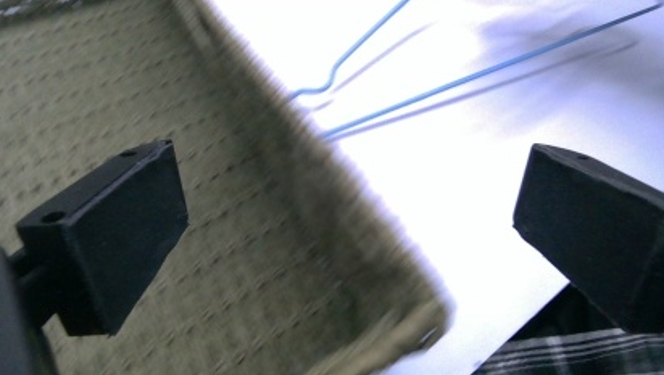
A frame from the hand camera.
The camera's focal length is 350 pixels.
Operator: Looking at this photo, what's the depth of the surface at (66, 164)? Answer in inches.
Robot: 9.0
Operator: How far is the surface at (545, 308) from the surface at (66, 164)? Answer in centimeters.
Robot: 32.2
